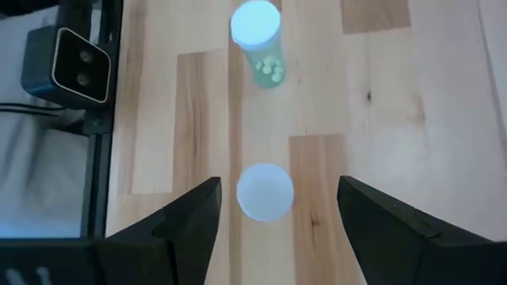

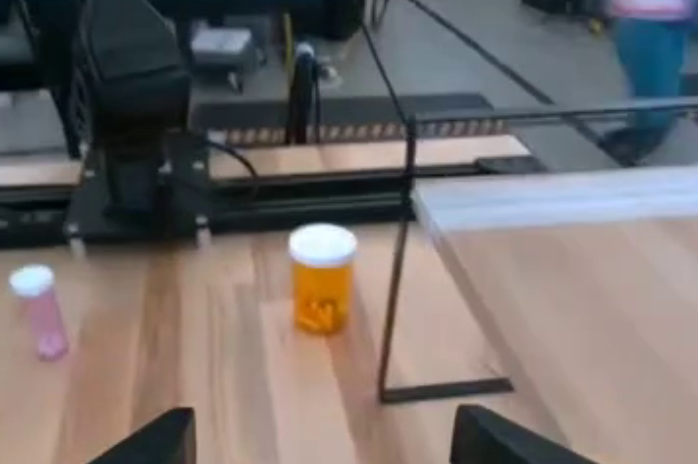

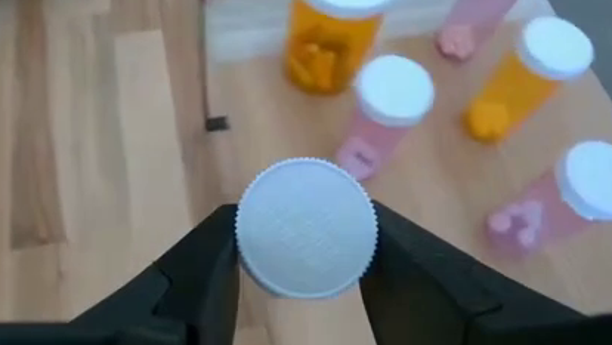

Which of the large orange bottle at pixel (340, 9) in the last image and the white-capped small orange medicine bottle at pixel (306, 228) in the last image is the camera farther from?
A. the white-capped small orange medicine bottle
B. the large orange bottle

B

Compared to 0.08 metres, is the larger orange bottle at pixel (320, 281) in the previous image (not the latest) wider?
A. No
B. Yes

A

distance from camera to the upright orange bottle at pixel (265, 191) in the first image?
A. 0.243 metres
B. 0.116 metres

B

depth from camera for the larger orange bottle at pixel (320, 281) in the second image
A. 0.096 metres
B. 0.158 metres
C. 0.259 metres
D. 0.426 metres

D

